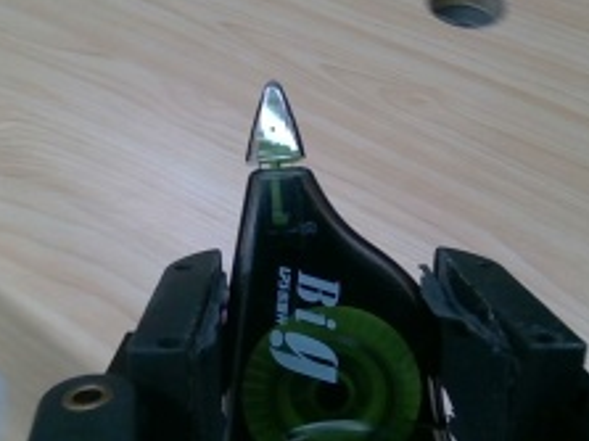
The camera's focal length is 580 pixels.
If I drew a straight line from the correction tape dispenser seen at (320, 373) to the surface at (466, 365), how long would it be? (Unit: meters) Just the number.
0.020
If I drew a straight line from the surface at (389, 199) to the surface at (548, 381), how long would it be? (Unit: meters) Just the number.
0.226
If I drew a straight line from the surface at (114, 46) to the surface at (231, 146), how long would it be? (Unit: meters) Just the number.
0.115
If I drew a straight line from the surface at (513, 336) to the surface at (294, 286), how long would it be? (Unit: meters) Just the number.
0.031
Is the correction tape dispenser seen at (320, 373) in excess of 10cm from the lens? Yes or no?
No
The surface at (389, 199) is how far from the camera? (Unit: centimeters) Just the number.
29.0
